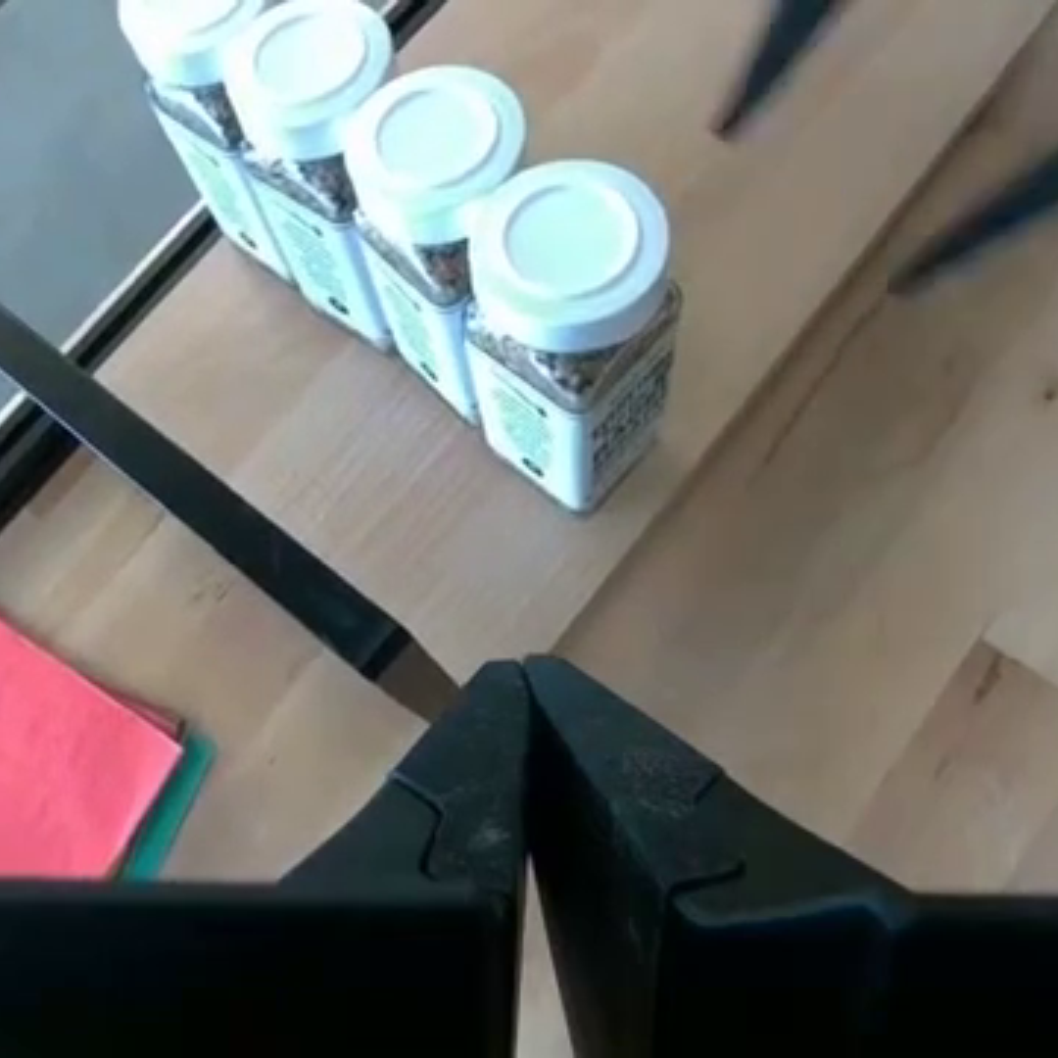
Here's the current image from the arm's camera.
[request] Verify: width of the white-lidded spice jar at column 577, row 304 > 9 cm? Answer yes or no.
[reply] No
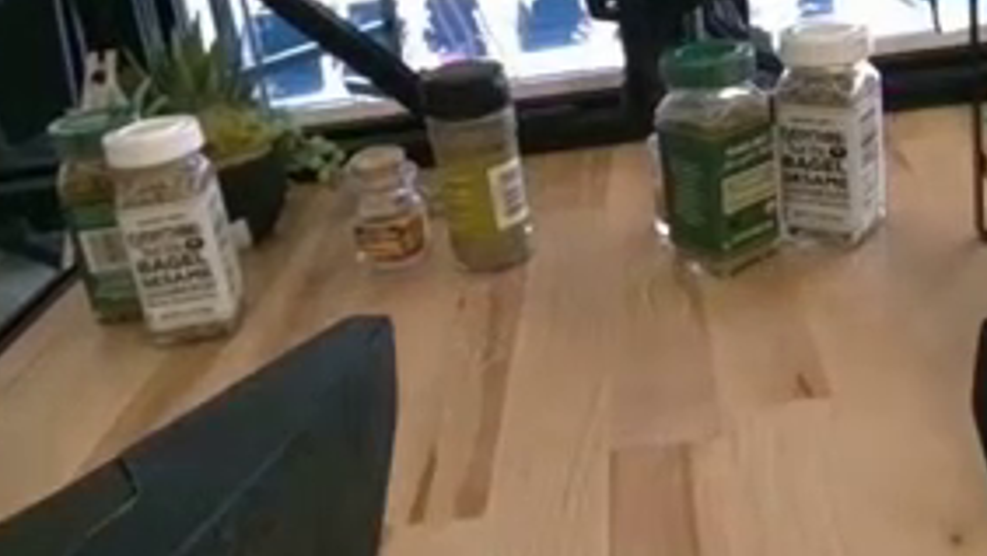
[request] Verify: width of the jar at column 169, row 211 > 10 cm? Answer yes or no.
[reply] No
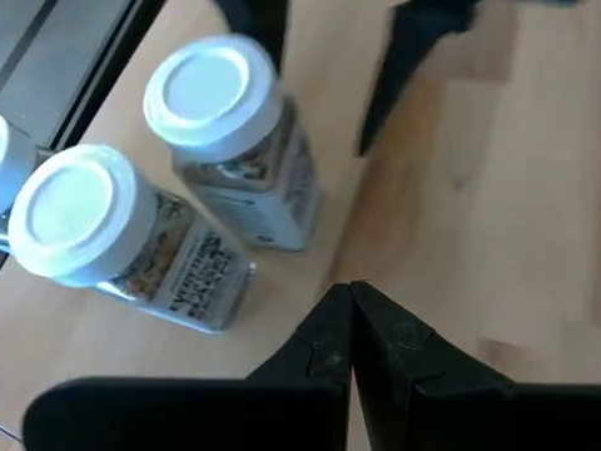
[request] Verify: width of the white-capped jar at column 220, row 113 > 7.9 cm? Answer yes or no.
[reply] No
